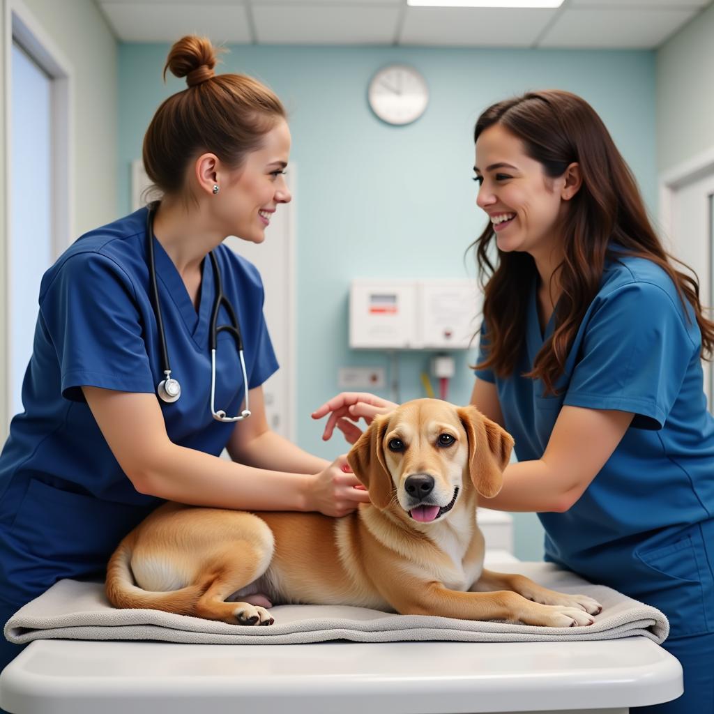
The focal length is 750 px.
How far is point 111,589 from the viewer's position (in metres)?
1.18

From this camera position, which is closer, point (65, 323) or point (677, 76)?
point (65, 323)

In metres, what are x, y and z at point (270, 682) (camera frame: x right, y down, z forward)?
(-0.11, 0.40, 0.92)

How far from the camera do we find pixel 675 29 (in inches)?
148

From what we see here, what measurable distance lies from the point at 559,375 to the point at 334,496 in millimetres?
462

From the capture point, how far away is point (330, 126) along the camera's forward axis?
3.95m

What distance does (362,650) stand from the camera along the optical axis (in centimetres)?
104

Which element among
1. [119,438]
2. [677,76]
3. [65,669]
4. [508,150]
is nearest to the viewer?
[65,669]

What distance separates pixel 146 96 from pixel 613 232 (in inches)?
124

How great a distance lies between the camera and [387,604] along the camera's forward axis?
1.23 metres

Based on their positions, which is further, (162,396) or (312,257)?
(312,257)

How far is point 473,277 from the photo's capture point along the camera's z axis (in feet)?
13.2

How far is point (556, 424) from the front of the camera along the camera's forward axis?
1.27m

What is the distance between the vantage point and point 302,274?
3.96m

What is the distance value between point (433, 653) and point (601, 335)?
0.58 metres

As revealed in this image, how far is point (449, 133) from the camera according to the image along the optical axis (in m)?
3.98

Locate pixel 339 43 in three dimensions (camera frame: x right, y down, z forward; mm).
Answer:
(-93, -1643, 3914)

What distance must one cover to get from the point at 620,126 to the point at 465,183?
91 centimetres

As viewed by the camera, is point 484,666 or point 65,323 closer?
point 484,666

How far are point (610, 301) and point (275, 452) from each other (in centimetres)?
73

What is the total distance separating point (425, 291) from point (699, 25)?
182 centimetres

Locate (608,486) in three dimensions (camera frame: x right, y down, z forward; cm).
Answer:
(44, 23, 130)

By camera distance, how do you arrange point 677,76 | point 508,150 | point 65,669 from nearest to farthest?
point 65,669
point 508,150
point 677,76
